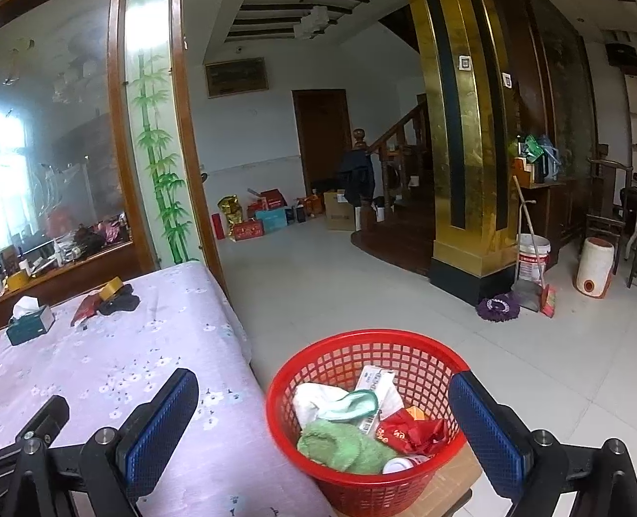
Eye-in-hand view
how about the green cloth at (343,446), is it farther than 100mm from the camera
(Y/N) Y.
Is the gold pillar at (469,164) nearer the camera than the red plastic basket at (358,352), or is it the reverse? red plastic basket
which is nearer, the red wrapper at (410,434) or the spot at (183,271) red wrapper at (410,434)
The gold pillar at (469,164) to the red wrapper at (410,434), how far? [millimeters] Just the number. 1718
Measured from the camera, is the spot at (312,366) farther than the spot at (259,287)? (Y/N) N.
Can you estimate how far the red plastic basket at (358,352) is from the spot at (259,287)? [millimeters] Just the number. 2297
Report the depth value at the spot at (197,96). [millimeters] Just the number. 3858
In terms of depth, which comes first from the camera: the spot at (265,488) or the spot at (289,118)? spot at (265,488)
